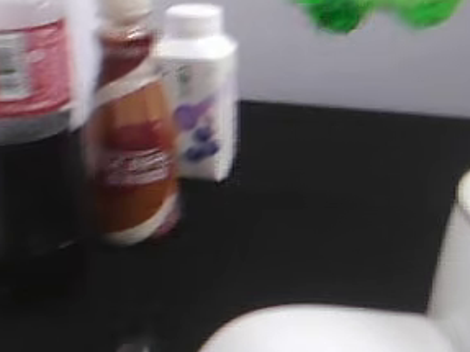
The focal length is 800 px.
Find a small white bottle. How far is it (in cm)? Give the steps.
Location: (197, 115)
Endpoints: (195, 4), (195, 179)
Size in pixels = 179 - 4 = 175 px
Actual size: about 11.7 cm
Depth = focal length * actual size / size in pixels = 800 * 11.7 / 175 = 53.5 cm
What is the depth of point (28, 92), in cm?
37.3
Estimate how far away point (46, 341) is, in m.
0.371
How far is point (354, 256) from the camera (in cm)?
44.2
